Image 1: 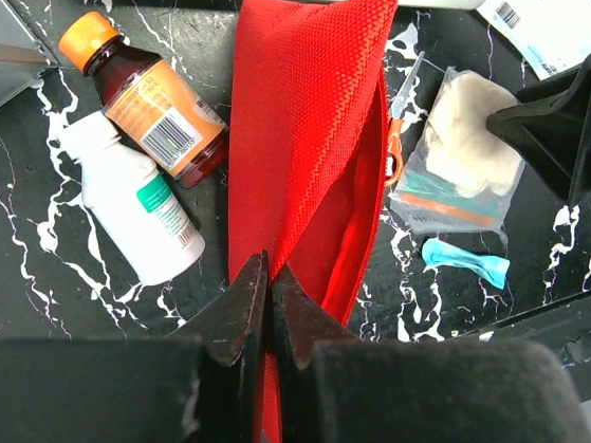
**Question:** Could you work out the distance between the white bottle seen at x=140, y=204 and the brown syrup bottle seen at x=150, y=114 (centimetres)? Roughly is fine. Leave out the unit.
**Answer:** 5

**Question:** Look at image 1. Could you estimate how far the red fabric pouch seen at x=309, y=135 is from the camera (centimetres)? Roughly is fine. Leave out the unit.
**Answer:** 11

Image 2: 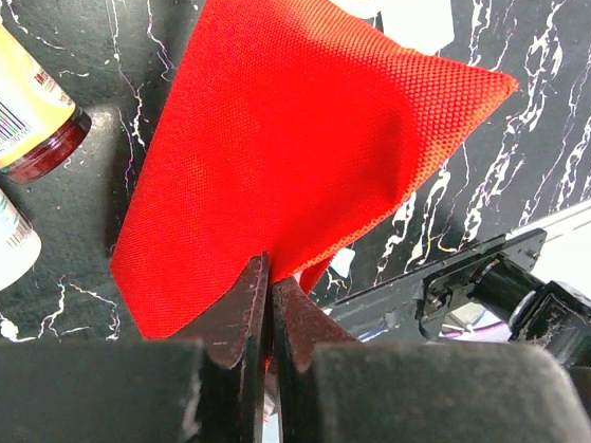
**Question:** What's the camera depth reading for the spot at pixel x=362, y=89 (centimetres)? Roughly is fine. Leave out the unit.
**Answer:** 11

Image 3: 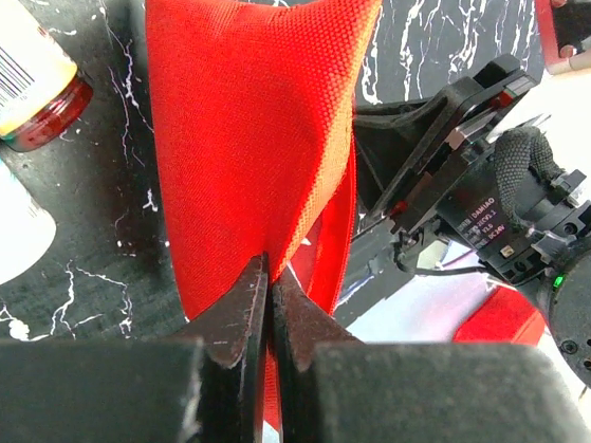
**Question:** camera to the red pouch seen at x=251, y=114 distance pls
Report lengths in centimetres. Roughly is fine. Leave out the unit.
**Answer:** 14

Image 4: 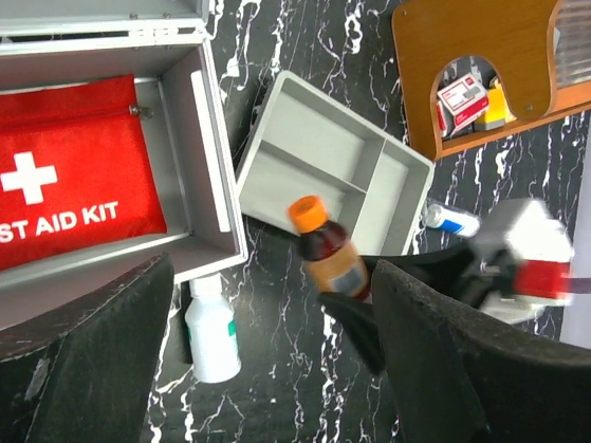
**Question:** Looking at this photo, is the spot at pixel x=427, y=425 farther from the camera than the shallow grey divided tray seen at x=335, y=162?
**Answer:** No.

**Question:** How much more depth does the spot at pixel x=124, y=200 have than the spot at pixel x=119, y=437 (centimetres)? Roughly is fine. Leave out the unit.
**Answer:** 23

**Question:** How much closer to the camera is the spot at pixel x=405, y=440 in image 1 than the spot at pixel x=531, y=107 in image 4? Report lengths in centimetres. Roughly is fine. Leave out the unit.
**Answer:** 36

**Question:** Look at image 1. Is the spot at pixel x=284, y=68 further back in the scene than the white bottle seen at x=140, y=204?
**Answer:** No.

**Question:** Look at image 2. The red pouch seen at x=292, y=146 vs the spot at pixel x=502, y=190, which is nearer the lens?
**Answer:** red pouch seen at x=292, y=146

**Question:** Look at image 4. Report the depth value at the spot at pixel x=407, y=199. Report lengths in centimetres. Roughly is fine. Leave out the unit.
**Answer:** 52

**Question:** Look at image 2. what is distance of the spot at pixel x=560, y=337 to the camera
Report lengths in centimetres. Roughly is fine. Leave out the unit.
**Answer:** 40

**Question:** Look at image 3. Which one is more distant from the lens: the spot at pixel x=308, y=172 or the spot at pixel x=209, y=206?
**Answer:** spot at pixel x=209, y=206

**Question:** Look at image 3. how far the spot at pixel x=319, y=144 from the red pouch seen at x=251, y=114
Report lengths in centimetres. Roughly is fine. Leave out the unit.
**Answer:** 3

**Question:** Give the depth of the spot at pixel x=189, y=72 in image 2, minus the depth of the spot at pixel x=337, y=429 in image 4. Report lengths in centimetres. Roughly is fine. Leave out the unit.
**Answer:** -37

